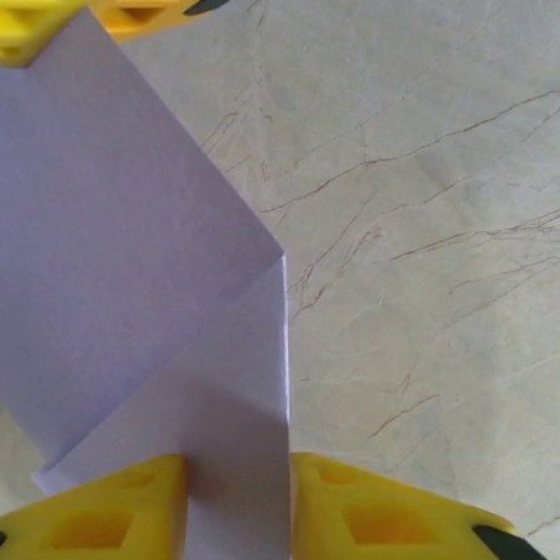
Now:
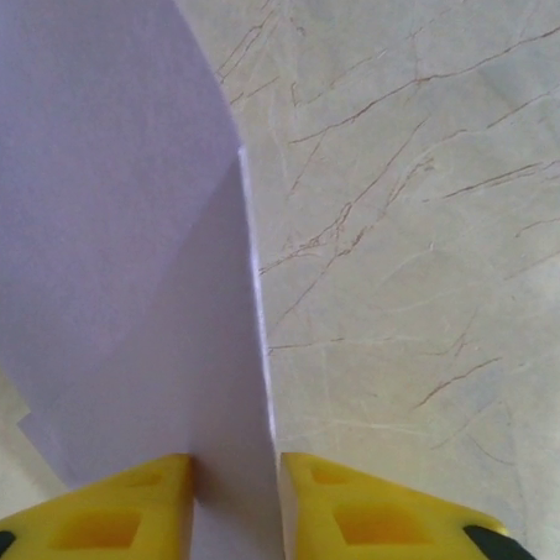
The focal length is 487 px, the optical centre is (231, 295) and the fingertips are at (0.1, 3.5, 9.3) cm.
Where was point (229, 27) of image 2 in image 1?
[208, 113]
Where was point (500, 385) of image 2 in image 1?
[439, 417]
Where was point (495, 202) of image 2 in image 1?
[431, 264]
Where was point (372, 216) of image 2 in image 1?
[331, 275]
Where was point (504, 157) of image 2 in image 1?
[438, 228]
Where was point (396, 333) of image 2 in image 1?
[353, 374]
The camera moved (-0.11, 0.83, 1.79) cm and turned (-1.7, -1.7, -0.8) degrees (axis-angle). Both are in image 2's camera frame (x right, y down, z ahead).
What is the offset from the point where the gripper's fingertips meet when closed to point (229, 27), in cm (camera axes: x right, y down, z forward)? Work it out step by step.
Same point in image 1: (208, 113)
Lens distortion: small
With the camera's turn undone = (208, 113) rotated by (1.7, 1.7, 0.8) degrees = (225, 96)
Disparity in y = 96 - 27 = 69 px
Pixels from centre = 96 - 295 = -199 px
Depth = (focal length · move down - pixels from centre · move ahead) / disparity = (487 · 0.83 - (-199) · 1.79) / 69 = (404.21 - (-356.21)) / 69 = 760.42 / 69 = 11.0 cm
Right of the camera = (x - centre x) · depth / focal length = (229 - 231) · 11.0 / 487 = 0.0 cm
Down from the camera = (y - centre y) · depth / focal length = (27 - 295) · 11.0 / 487 = -6.1 cm
Offset = (right, down, depth) - fingertips = (0.0, -6.1, 11.0) - (0.1, 3.5, 9.3) = (-0.1, -9.6, 1.7) cm
Would closing now pinch that exact spot? no
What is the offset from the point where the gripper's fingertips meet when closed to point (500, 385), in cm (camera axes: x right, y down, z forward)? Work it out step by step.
Same point in image 1: (439, 417)
Lens distortion: small
With the camera's turn undone = (439, 417) rotated by (1.7, 1.7, 0.8) degrees = (453, 406)
Disparity in x = 453 - 500 = -47 px
Pixels from centre = 453 - 231 = 222 px
Depth = (focal length · move right - pixels from centre · move ahead) / disparity = (487 · (-0.11) - 222 · 1.79) / (-47) = (-53.57 - 397.38) / (-47) = -450.95 / (-47) = 9.6 cm
Right of the camera = (x - centre x) · depth / focal length = (500 - 231) · 9.6 / 487 = 5.3 cm
Down from the camera = (y - centre y) · depth / focal length = (385 - 295) · 9.6 / 487 = 1.8 cm
Offset = (right, down, depth) - fingertips = (5.3, 1.8, 9.6) - (0.1, 3.5, 9.3) = (5.2, -1.7, 0.3) cm
Would closing now pinch that exact spot? no
